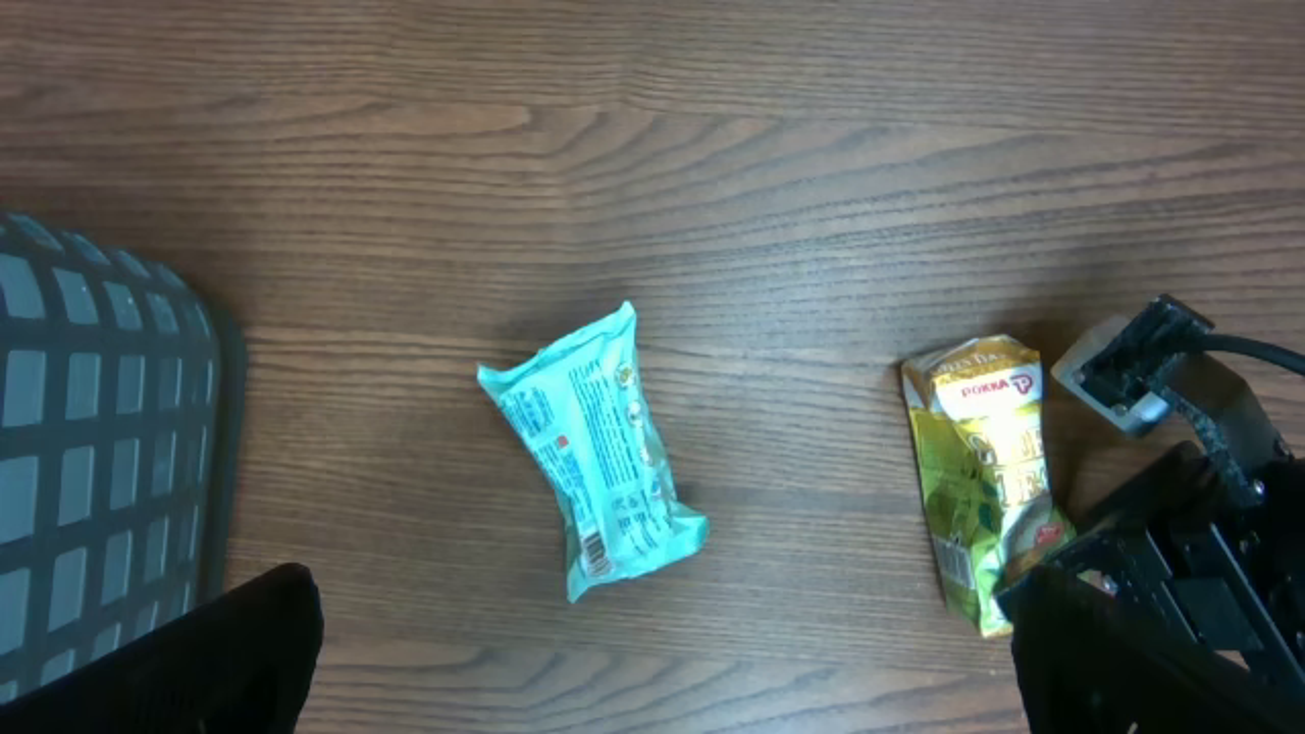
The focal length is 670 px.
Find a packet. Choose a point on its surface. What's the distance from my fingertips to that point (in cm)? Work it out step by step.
Where the fingertips would meet: pixel (649, 603), depth ≈ 9.5 cm
Packet: pixel (567, 398), depth ≈ 31.5 cm
Forward = object depth − fingertip depth = 31.5 − 9.5 = 22.0 cm
Right of the fingertips ≈ -4.1 cm
Down from the fingertips ≈ -2.0 cm
Straight-line distance = √(forward² + right² + down²) = √(22.0² + (-4.1)² + (-2.0)²) = 22.5 cm
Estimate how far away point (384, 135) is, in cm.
34.7
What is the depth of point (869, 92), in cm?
34.3
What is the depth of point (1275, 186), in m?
0.339
